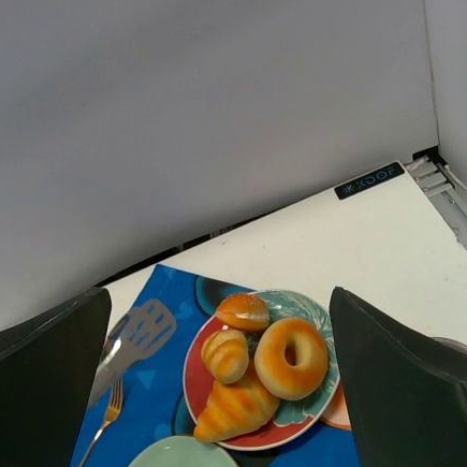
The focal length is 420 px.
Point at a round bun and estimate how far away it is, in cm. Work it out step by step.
Position in the image: (292, 356)
Endpoints: (264, 331), (318, 385)
Apparent span = √((318 - 264)² + (385 - 331)²) = 76 px
True span ≈ 8.4 cm
Depth = focal length × true span / apparent span = 420 × 8.4 / 76 = 46.4 cm
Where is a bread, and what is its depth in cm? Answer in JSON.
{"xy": [225, 349], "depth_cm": 48.2}
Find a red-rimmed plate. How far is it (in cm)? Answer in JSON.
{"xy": [294, 418], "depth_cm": 47.6}
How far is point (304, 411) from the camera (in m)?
0.475
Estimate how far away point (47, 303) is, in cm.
84.6
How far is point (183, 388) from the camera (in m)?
0.579
